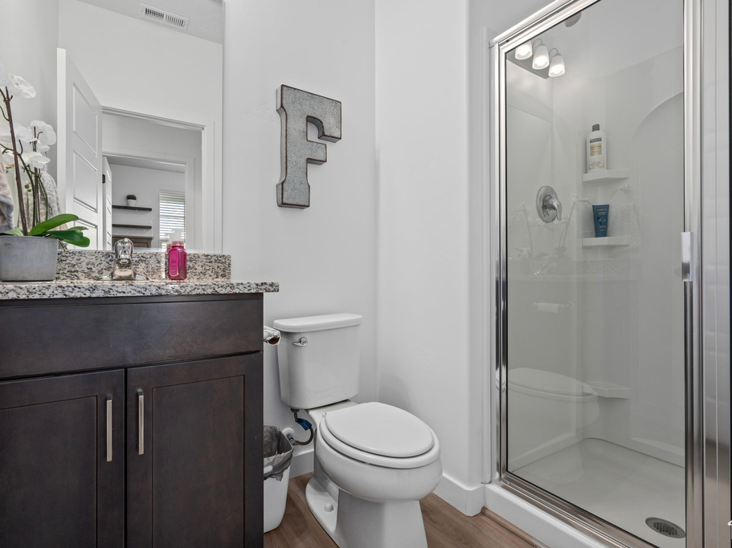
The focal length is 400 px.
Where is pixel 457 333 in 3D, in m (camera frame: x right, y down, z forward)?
(0.37, 0.24, 1.63)

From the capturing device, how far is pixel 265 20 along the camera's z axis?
1.75 m

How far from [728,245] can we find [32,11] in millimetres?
2209

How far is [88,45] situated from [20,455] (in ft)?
4.41

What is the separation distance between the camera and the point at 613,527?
1329mm

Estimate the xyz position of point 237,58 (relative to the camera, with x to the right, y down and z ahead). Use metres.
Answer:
(-0.54, -0.91, 1.67)

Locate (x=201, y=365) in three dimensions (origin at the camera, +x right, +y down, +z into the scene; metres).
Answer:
(-0.44, 0.24, 1.05)

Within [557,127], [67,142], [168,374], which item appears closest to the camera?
[168,374]

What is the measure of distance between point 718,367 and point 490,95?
120 cm

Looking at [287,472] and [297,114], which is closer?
[287,472]

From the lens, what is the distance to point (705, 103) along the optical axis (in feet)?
3.73

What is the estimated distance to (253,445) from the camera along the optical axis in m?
1.13

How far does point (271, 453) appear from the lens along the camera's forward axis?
1511mm

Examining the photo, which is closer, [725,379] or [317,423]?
[725,379]

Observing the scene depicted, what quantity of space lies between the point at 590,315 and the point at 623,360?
0.18 meters

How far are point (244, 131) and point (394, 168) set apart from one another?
0.72 m

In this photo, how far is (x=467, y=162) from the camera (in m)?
1.60

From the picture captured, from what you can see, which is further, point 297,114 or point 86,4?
point 297,114

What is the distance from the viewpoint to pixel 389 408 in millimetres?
1519

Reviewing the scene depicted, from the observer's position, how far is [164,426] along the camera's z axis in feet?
3.27

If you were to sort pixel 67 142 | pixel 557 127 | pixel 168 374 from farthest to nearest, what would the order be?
pixel 557 127
pixel 67 142
pixel 168 374

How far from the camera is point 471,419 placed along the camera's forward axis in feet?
5.21

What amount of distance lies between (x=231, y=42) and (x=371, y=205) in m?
0.95
